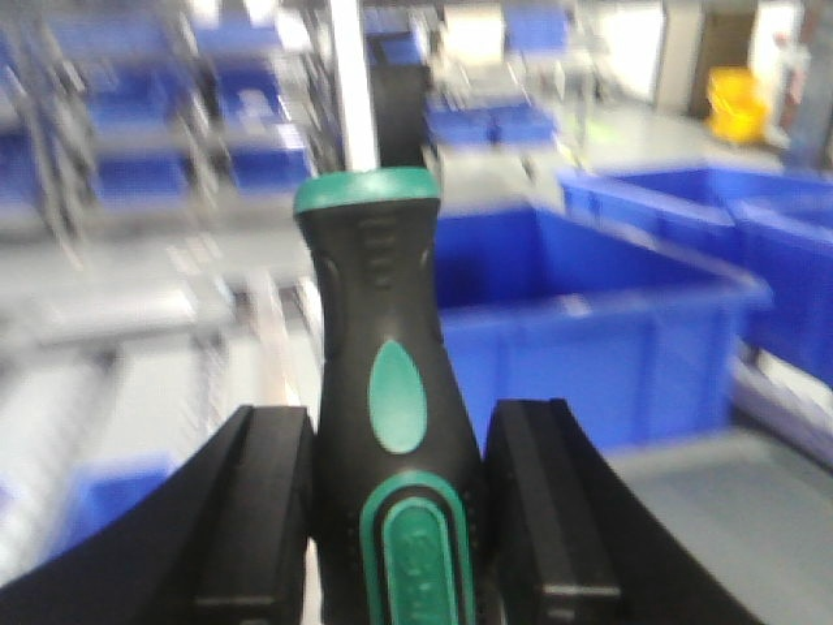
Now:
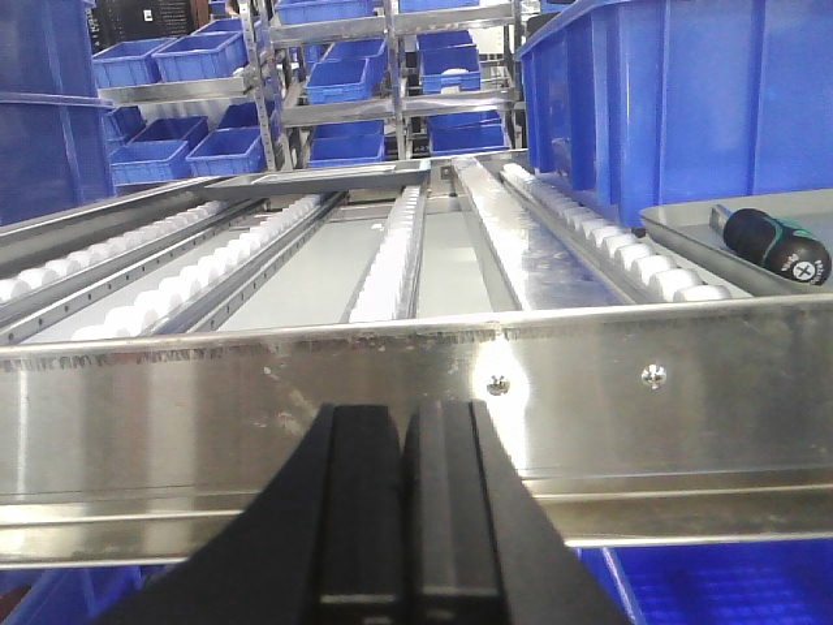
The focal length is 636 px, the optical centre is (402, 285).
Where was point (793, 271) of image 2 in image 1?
out of view
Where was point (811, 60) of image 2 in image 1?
[548, 382]
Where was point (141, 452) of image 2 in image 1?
out of view
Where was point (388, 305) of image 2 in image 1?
out of view
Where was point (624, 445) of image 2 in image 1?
out of view
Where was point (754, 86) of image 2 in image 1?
hidden
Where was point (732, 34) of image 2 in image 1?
[487, 370]
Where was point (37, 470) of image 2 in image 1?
out of view
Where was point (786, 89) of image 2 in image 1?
hidden
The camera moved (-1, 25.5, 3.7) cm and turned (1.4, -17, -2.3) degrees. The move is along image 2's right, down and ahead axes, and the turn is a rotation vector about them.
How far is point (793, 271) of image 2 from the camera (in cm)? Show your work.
In image 1: out of view, so can't triangulate
Estimated depth ≈ 27.6 cm
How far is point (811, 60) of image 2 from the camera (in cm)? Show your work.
In image 1: (548, 382)
Lens distortion: small
With the camera's turn undone = (548, 382) rotated by (-1.4, 17, 2.3) degrees = (764, 422)
Parallax in y = 422 - 60 = 362 px
Pixels from centre = 422 - 285 = 137 px
Depth = (focal length × move down - pixels from centre × move ahead) / parallax = (636 × 25.5 - 137 × 3.7) / 362 = (16218 - 506.9) / 362 = 15711.1 / 362 = 43.4 cm
